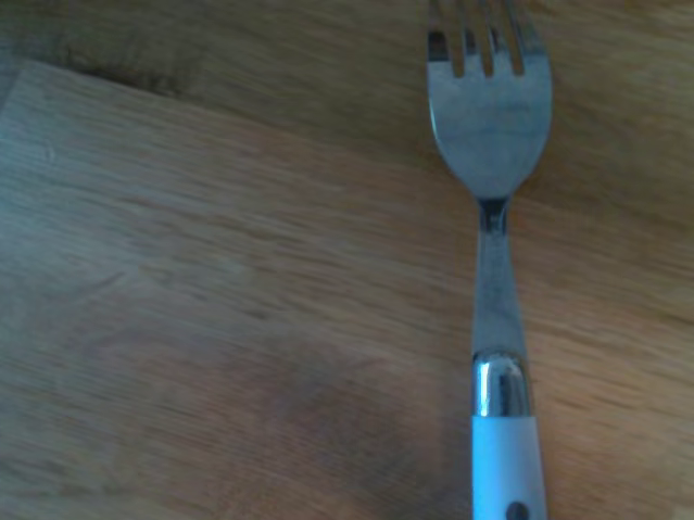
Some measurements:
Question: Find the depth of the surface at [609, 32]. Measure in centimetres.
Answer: approximately 17.0 cm

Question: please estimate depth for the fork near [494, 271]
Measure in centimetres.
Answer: approximately 15.9 cm

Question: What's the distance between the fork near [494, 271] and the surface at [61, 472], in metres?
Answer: approximately 0.118 m

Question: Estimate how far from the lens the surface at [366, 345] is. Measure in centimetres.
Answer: approximately 16.1 cm

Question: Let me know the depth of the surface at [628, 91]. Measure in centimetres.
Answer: approximately 16.6 cm

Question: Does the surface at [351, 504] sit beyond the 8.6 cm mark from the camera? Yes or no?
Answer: yes

